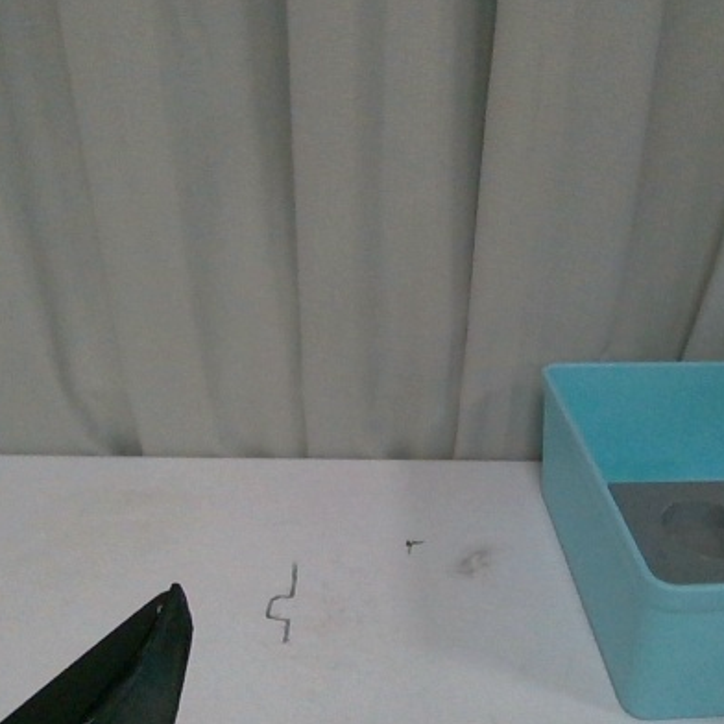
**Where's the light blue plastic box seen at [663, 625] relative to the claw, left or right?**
Right

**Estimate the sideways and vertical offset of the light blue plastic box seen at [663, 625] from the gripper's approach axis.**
Right 4.4 in, down 7.1 in

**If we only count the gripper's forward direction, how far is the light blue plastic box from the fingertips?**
About 7.1 in

